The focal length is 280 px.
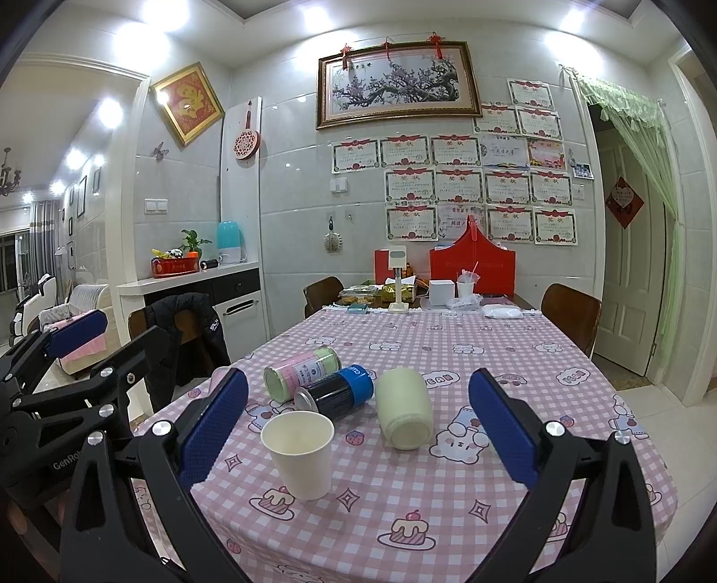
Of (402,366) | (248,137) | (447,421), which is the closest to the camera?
(447,421)

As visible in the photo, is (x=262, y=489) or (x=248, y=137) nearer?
(x=262, y=489)

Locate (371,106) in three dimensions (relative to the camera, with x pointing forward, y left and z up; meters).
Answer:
(1.325, -0.082, 1.066)

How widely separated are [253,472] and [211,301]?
1.238 metres

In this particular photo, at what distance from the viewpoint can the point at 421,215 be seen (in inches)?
54.97

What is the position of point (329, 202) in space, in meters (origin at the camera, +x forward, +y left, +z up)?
(1.526, 0.160, 0.518)

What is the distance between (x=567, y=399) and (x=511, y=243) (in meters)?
1.122

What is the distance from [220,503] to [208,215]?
1806mm

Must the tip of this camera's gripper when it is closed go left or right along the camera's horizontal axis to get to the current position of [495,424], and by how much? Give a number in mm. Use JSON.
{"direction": "right", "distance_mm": 51}

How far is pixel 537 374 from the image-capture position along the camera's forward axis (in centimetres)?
45.0

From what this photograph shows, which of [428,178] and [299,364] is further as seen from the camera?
[428,178]

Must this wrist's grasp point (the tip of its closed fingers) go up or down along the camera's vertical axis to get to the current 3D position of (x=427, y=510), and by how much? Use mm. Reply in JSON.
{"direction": "down", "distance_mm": 187}

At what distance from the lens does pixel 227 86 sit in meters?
1.542

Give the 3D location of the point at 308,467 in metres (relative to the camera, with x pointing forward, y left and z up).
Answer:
(0.216, 0.044, -0.161)

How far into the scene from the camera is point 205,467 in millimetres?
67

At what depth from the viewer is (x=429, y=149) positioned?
1.306m

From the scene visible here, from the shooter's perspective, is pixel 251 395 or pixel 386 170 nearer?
pixel 251 395

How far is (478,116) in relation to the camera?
3.825 ft

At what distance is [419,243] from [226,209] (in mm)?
1301

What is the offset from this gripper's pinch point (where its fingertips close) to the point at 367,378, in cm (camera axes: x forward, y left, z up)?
(28.5, -1.5, -9.6)

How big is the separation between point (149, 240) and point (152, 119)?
731mm

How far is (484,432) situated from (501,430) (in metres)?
0.310

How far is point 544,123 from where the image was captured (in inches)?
41.74

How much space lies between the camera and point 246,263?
5.233 ft

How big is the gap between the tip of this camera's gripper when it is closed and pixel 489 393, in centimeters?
6.1

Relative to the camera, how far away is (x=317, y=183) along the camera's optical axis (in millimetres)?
1524

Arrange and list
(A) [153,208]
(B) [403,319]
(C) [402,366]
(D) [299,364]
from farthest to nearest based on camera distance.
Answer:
(A) [153,208] > (B) [403,319] > (C) [402,366] > (D) [299,364]
